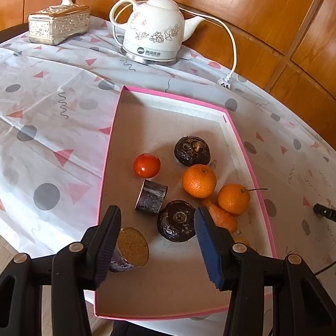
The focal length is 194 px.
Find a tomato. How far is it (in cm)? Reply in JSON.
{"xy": [146, 165], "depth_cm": 20.8}
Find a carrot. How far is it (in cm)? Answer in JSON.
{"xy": [223, 218], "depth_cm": 19.5}
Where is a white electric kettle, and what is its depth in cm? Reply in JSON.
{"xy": [153, 31], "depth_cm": 36.9}
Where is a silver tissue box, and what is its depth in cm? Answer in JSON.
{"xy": [59, 23], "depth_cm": 37.2}
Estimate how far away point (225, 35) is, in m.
0.446
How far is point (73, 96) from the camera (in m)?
0.290
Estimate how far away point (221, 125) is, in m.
0.329
